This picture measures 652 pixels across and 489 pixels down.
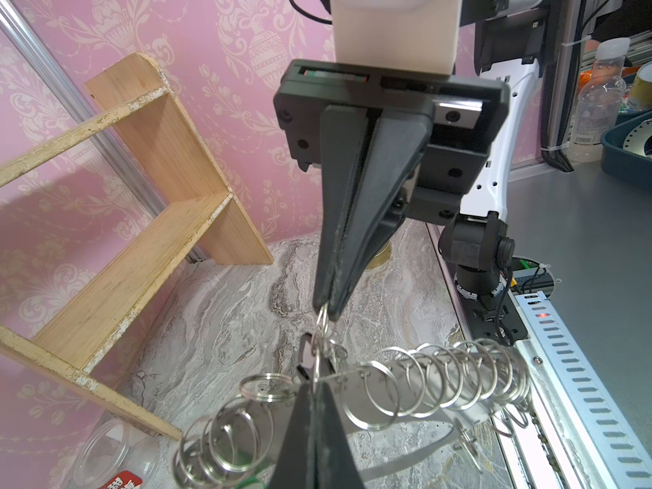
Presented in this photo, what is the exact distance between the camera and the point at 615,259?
1.447 feet

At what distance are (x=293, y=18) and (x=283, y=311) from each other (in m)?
0.549

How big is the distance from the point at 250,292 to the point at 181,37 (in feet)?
1.762

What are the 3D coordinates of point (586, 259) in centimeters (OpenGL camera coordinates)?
(41.5, -2.2, -45.6)

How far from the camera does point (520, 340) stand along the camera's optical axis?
1.322 feet

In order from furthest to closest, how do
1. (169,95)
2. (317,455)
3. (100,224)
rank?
1. (100,224)
2. (169,95)
3. (317,455)

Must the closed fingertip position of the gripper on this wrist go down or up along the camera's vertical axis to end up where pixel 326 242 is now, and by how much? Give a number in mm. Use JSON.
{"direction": "up", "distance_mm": 50}

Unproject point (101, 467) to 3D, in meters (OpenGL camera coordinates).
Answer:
(-0.327, -0.303, -0.390)

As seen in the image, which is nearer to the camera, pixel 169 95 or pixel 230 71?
pixel 169 95

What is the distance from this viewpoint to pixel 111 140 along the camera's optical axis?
675 millimetres

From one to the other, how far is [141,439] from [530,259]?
71.7 cm

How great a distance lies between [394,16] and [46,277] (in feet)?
2.432

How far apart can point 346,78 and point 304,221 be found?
694 millimetres

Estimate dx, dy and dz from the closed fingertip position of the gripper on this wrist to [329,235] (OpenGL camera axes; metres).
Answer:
(0.005, 0.053, -0.012)

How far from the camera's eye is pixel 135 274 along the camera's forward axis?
1.546 feet

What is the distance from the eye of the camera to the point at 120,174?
713mm

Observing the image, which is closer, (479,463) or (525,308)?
(479,463)

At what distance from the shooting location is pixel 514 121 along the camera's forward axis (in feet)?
1.184

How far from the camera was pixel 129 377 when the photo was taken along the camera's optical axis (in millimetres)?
606

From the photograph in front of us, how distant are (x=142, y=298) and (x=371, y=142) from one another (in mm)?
444

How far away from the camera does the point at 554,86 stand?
55.4cm

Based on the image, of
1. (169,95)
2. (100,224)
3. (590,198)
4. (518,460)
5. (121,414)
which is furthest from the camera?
(100,224)

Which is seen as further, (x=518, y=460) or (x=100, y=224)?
(x=100, y=224)

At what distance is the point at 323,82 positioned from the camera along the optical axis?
4.85 inches

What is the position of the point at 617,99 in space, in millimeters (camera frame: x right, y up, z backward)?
(548, 256, -534)

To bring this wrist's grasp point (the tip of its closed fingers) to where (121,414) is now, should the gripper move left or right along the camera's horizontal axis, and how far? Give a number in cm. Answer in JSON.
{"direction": "left", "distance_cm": 30.6}

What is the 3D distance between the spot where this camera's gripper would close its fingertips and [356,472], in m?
0.035
